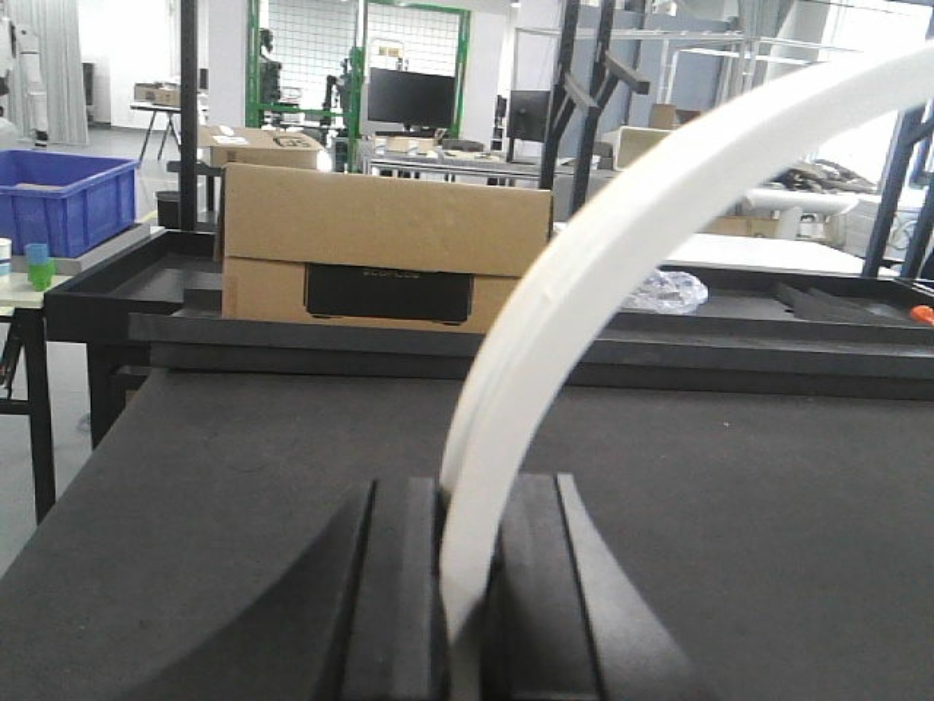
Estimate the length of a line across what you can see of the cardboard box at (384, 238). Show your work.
True size ~ 20.7 cm
Edges: (377, 326), (389, 179)
Size in the image = sqrt((389 - 377)**2 + (326 - 179)**2) = 147 px
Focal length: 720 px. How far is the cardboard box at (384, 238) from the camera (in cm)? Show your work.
Distance from the camera = focal length * true size / size in the image = 720 * 20.7 / 147 = 101.4 cm
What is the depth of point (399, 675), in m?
0.068
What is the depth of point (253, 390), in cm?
96.2
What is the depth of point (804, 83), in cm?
8.0
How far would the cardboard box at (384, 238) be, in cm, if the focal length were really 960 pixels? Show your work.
Distance from the camera = focal length * true size / size in the image = 960 * 20.7 / 147 = 135.2 cm
